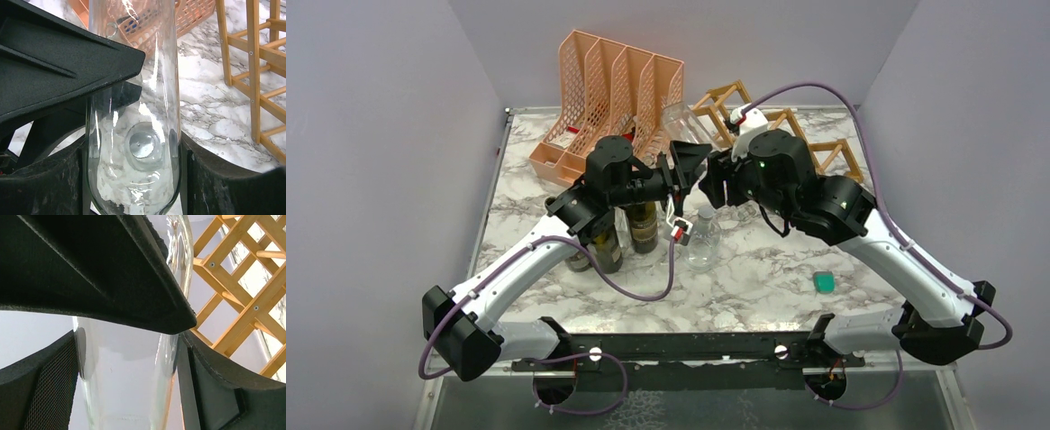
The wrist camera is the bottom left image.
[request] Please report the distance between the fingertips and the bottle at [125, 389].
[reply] 3.4cm.
